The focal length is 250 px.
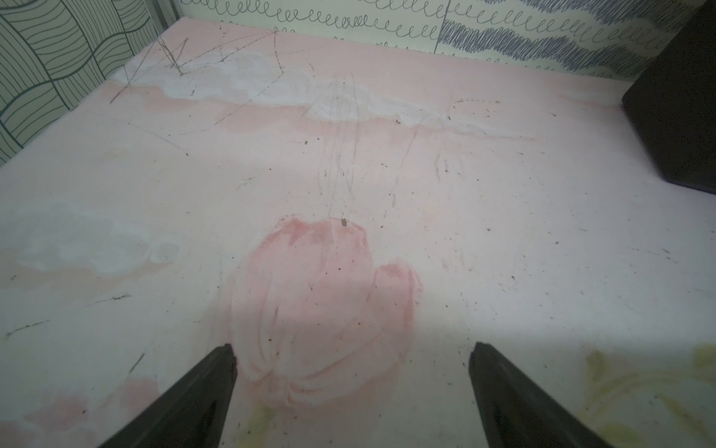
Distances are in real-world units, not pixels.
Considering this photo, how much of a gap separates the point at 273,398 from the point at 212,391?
50mm

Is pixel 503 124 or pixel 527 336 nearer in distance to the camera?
pixel 527 336

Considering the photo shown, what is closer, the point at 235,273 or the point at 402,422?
the point at 402,422

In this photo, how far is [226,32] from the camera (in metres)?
0.329

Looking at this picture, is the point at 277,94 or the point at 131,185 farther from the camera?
the point at 277,94

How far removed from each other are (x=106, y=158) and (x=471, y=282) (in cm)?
28.4

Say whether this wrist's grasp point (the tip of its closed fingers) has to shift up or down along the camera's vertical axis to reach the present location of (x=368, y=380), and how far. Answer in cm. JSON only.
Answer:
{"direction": "down", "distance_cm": 2.8}

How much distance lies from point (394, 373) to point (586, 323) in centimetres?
12.4

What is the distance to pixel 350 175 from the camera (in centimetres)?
20.7

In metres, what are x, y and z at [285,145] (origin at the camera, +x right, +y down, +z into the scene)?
(-0.059, -0.059, 0.221)

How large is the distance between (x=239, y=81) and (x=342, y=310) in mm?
251

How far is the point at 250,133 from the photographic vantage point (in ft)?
0.738

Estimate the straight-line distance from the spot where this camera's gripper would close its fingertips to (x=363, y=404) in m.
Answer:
0.046

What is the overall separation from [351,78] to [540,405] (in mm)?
305

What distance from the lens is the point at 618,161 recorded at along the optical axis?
0.246 m

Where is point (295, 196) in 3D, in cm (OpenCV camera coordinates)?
(-4.4, -1.6, 19.1)

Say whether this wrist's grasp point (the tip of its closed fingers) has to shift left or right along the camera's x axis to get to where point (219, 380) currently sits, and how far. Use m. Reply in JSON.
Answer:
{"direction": "left", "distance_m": 0.046}

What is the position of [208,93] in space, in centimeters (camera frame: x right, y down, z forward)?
(-14.6, -11.8, 25.3)

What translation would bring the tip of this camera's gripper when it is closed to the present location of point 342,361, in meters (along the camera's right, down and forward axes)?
(-0.006, 0.021, 0.038)

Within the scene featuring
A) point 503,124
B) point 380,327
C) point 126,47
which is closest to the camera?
point 380,327

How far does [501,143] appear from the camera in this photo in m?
0.247

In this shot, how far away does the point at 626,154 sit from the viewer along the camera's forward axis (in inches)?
9.94

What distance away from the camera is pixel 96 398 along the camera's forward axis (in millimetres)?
117

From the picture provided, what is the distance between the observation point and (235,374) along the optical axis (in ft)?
0.322

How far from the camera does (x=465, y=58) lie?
0.379 metres

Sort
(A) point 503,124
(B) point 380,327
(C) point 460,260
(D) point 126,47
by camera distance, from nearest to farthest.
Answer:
(B) point 380,327 → (C) point 460,260 → (A) point 503,124 → (D) point 126,47

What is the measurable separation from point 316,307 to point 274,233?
0.056m
